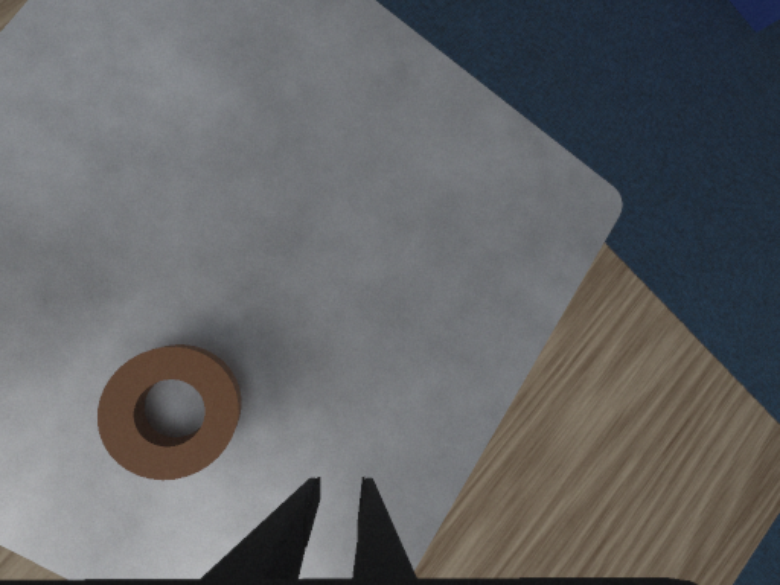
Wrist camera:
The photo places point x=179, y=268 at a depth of 26.1cm.
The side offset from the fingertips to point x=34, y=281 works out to 15.9cm to the left.
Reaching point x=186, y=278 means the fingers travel 9.0cm to the left, 6.7cm up and 10.5cm forward.
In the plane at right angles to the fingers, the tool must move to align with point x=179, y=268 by 9.3cm to the left and 7.1cm up.
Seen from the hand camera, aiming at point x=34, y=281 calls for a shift up.
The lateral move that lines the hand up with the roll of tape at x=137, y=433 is 10.3cm to the left.
